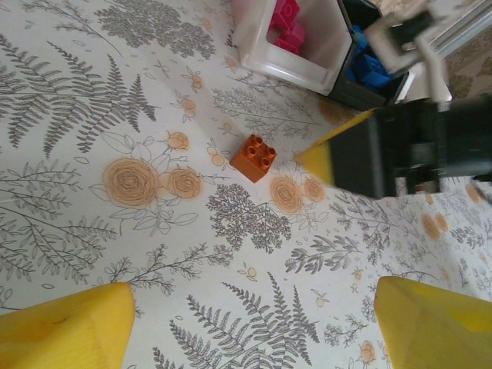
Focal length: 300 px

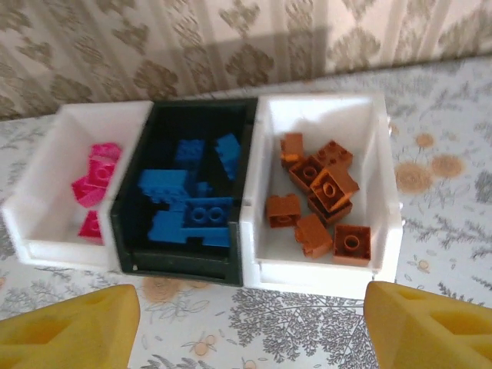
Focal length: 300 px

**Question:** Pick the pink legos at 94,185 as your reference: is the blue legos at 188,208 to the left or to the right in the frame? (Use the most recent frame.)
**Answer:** right

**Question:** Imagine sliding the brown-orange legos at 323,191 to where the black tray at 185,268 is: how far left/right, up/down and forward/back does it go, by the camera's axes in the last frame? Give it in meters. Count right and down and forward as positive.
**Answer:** -0.130, 0.070, -0.018

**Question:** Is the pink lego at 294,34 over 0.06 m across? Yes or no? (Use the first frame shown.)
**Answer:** no

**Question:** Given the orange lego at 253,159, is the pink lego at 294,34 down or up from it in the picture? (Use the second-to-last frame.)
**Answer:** up

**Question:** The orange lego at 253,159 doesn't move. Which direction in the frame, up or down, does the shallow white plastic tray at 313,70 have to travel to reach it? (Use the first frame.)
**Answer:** down

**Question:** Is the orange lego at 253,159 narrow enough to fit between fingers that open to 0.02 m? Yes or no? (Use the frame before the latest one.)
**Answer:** no

